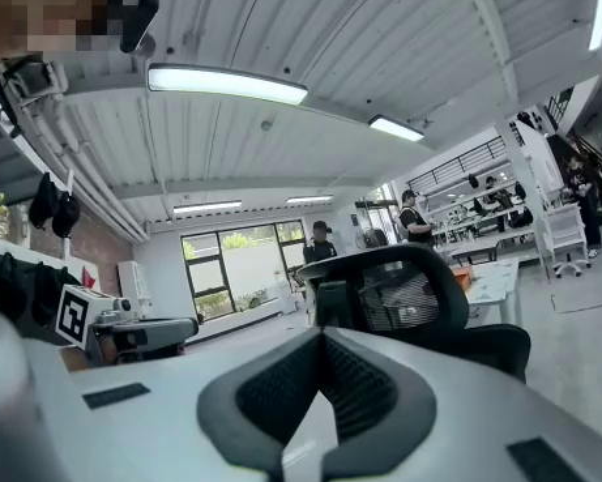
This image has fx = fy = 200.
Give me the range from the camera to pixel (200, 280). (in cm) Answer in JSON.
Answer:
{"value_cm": 487.4}
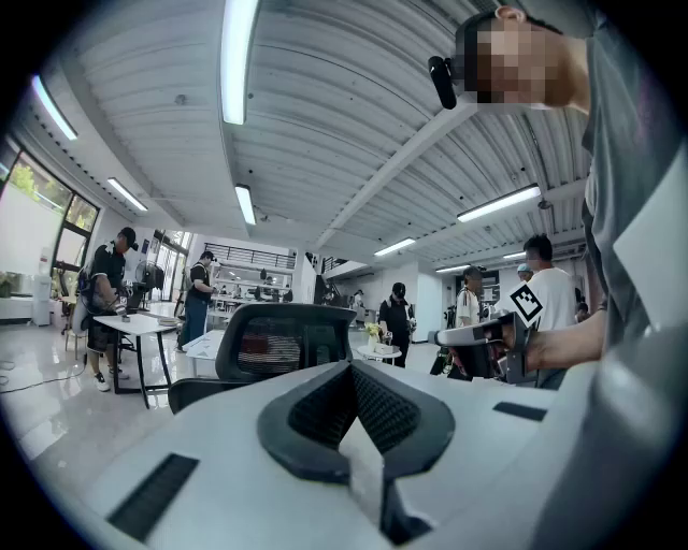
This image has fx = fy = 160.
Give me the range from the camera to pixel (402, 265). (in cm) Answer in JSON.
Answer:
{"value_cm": 524.3}
